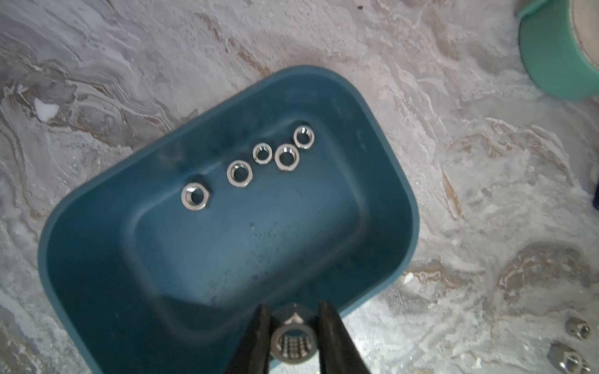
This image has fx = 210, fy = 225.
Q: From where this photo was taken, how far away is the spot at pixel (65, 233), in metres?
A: 0.141m
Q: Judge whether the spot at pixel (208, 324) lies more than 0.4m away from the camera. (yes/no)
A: no
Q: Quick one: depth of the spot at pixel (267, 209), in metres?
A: 0.204m
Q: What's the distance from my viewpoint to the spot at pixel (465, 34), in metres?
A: 0.225m
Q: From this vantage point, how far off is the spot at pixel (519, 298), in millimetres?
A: 228mm
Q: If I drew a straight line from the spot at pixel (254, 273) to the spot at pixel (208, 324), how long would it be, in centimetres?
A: 6.2cm
